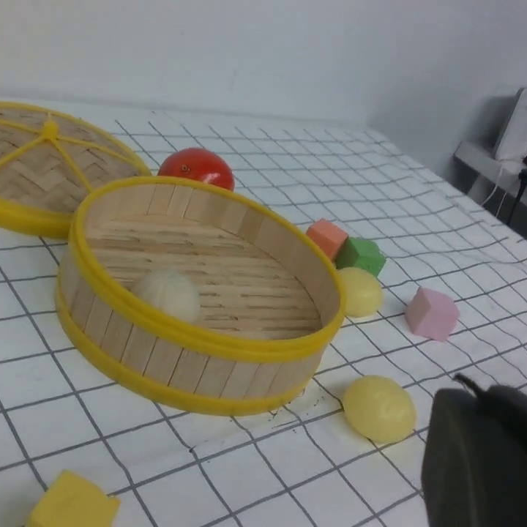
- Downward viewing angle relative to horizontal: 30 deg
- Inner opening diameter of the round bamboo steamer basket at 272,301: 194 millimetres
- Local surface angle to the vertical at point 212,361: 0 deg
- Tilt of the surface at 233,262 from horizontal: 6 deg
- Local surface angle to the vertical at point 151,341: 1 deg
